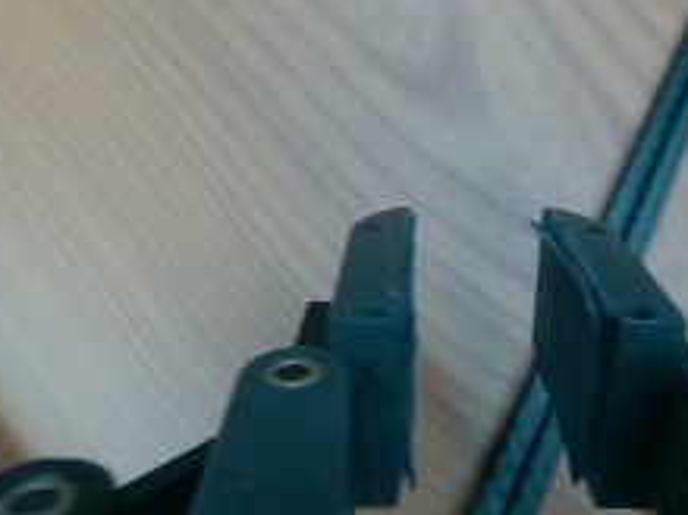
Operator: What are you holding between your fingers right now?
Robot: Nothing, the gripper is empty
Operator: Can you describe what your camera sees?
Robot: My two dark gripper fingers are open above a pale wood-grain surface, with a teal, doubled cord-like strip running diagonally along the right side.
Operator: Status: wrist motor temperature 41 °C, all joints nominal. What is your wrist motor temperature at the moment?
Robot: My wrist motor temperature is 41 °C.
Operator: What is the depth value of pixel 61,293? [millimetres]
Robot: Its depth is about 140 mm.
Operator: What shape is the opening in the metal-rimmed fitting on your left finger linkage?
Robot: Round
